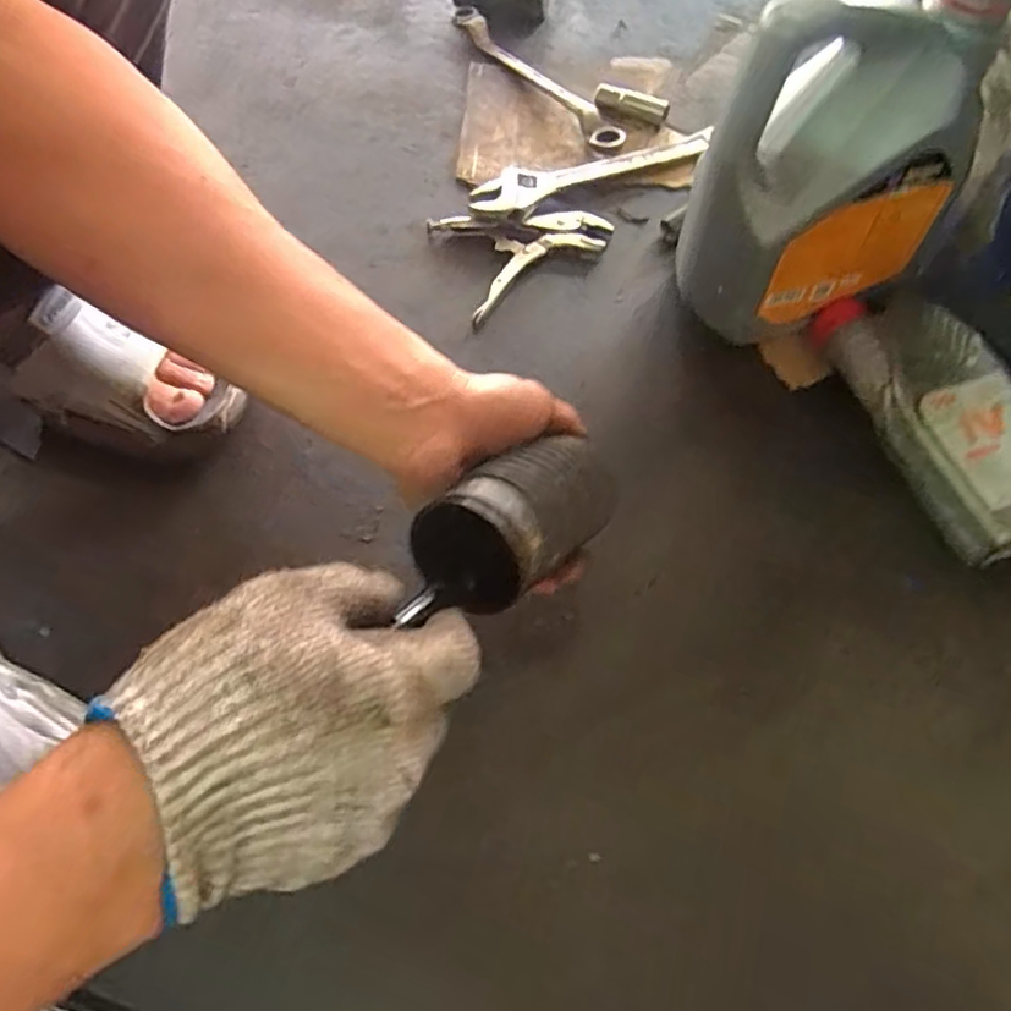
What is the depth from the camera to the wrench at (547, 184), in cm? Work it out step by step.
Edge pixels: (468, 201), (709, 141)
Actual size across the line of sight: about 25.3 cm
Size in the image = sqrt((709 - 468)^2 + (201 - 141)^2) = 248 px
Focal length: about 760 px
Depth = focal length * actual size / size in the image = 760 * 25.3 / 248 = 77.5 cm
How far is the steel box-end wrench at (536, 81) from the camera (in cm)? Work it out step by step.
Edge pixels: (453, 14), (622, 150)
Actual size across the line of sight: about 24.3 cm
Size in the image = sqrt((622 - 453)^2 + (150 - 14)^2) = 217 px
Depth = focal length * actual size / size in the image = 760 * 24.3 / 217 = 85.1 cm
